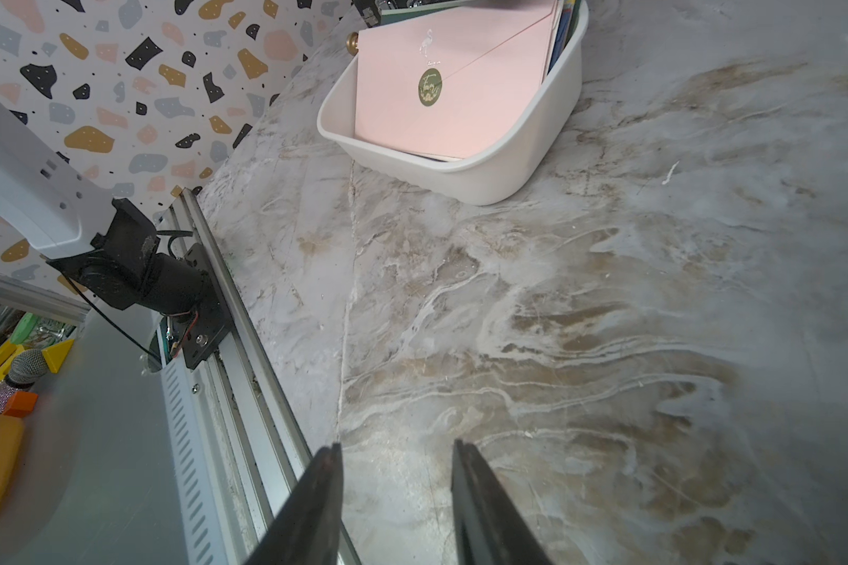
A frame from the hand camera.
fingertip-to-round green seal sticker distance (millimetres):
304
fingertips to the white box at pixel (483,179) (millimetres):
198
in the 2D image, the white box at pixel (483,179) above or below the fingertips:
above
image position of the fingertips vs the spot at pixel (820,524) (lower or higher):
higher
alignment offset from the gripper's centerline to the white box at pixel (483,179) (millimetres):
59 right, then 24 up
